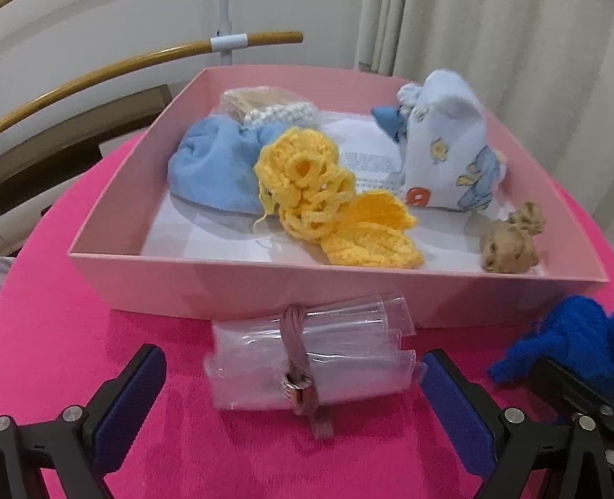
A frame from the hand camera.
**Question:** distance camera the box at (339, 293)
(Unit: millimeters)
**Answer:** Depth: 112 mm.

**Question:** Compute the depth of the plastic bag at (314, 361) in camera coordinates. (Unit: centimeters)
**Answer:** It's about 9.8 cm away.

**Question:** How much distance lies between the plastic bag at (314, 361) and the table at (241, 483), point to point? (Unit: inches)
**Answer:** That's roughly 2.3 in.

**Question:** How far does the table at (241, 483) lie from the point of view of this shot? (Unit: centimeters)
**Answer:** The camera is 9.0 cm from the table at (241, 483).

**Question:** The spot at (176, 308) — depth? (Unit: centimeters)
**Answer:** It's about 12.6 cm away.

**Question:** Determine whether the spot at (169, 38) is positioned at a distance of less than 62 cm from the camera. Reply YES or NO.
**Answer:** NO

